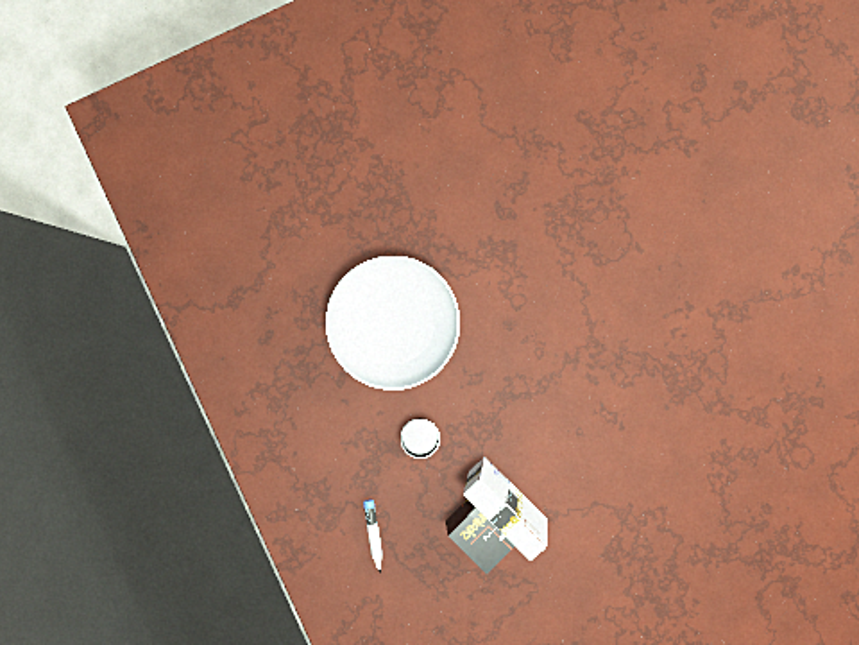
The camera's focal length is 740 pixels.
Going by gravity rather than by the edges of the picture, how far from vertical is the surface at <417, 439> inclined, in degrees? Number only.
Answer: 89
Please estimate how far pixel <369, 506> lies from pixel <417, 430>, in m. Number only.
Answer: 0.112
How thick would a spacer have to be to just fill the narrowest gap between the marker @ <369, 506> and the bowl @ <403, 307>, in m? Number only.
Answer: 0.148
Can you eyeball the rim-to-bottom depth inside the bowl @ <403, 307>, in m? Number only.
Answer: 0.046
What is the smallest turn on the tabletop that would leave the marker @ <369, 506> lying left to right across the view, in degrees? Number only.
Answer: 81
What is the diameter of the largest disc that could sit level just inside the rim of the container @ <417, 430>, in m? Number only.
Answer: 0.046
